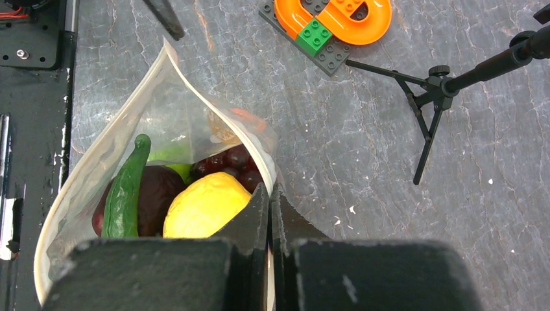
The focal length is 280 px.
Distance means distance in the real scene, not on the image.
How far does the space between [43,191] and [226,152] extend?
26.2 cm

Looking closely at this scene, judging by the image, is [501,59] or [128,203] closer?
[128,203]

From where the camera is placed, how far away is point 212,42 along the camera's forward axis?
0.363 meters

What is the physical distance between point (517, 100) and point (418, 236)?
0.246m

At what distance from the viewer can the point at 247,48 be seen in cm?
36.6

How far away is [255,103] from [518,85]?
37.9cm

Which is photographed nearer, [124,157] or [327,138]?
[124,157]

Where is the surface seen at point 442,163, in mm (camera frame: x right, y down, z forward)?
(229, 10, 379)

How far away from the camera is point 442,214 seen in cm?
37.3

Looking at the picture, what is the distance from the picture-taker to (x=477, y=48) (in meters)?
0.399

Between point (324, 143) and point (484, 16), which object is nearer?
point (324, 143)

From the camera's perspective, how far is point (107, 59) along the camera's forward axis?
0.348 m

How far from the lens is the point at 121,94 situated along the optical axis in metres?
0.347

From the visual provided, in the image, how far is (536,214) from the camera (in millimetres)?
386

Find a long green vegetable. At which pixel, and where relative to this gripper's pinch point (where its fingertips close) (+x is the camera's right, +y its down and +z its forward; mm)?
(126, 190), offset (-81, 3, 7)

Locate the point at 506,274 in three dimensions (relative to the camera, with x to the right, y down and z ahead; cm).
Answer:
(31.4, 15.9, 37.5)

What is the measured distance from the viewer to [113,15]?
35.4cm

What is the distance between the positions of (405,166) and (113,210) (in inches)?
13.54
